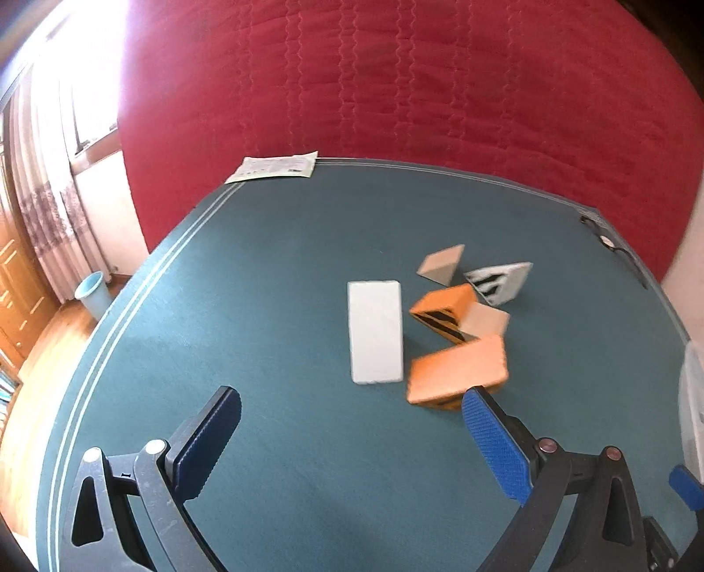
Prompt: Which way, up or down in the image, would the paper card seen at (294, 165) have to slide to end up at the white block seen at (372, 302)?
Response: down

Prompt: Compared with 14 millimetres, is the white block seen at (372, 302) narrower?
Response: No.

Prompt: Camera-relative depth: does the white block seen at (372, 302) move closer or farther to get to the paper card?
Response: farther

